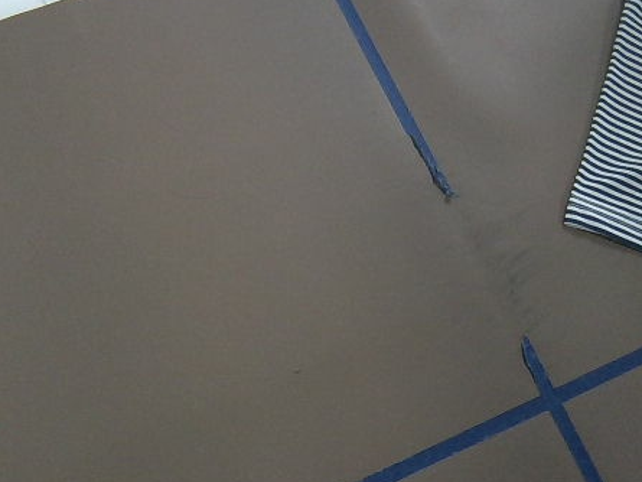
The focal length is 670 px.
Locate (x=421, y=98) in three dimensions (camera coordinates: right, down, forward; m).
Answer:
(0.074, -0.104, 0.492)

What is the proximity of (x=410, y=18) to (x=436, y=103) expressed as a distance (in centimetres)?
7.3

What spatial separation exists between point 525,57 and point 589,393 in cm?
24.8

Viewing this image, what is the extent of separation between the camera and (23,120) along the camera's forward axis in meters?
0.47

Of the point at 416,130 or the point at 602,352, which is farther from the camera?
the point at 416,130

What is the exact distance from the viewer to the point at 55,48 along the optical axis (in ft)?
1.59

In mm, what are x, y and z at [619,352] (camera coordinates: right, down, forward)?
(196, 74, 448)

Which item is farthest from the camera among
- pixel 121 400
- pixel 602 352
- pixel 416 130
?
pixel 416 130

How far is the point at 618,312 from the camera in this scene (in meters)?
0.46

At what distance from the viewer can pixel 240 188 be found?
18.20 inches

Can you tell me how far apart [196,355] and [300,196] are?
12.8 cm

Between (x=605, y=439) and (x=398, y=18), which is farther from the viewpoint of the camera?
(x=398, y=18)

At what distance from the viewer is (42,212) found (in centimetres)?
44.7

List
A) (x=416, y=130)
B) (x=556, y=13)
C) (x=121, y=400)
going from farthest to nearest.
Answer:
(x=556, y=13) → (x=416, y=130) → (x=121, y=400)

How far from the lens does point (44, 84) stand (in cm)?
47.4

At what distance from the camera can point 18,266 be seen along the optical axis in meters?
0.43

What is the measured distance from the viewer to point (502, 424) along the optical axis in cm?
42.9

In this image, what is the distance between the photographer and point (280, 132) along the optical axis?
0.48 m

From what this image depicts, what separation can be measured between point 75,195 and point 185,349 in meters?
0.13

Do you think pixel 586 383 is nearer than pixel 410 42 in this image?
Yes

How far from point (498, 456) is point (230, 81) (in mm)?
313

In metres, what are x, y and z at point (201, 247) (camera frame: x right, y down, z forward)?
(-0.080, 0.004, 0.448)

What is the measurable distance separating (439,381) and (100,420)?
0.21m
